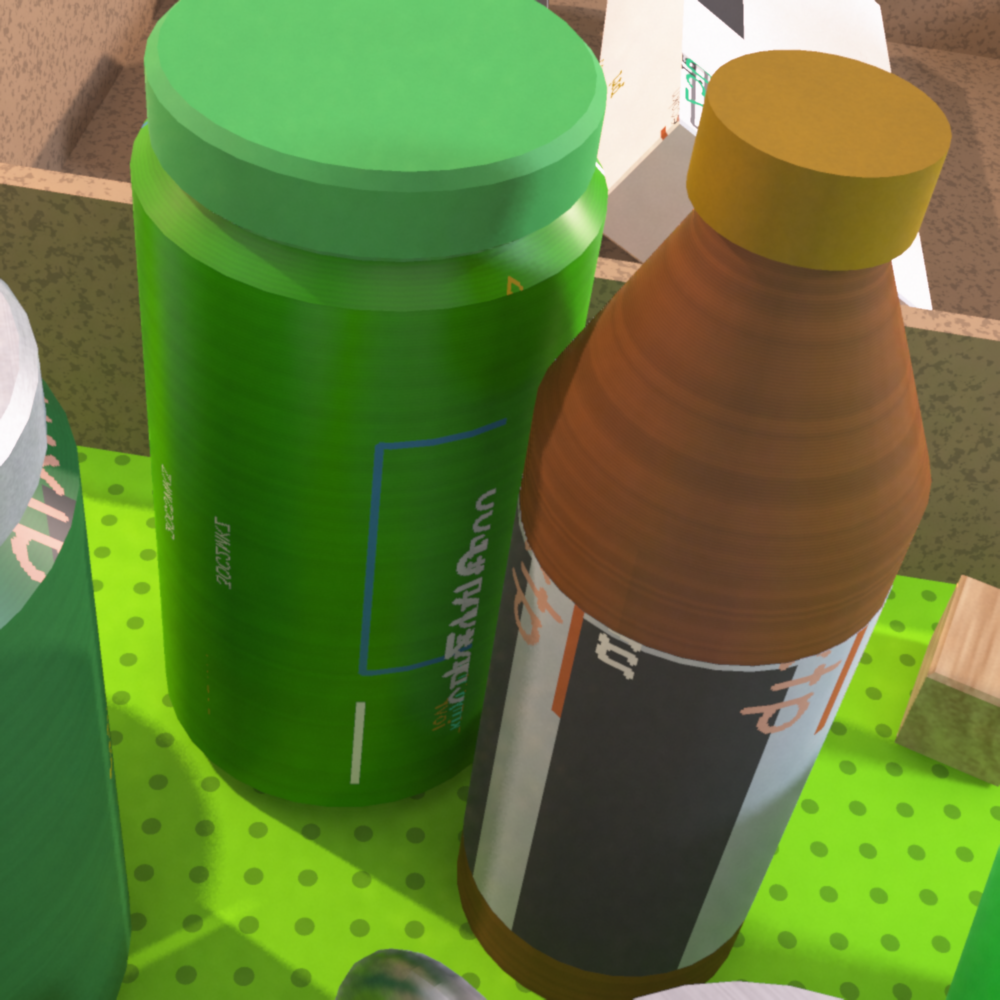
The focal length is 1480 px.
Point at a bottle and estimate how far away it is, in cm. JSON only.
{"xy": [704, 539], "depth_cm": 19.4}
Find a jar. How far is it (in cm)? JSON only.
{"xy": [351, 363], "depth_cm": 21.9}
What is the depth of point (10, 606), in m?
0.178
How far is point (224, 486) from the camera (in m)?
0.244
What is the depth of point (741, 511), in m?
0.192
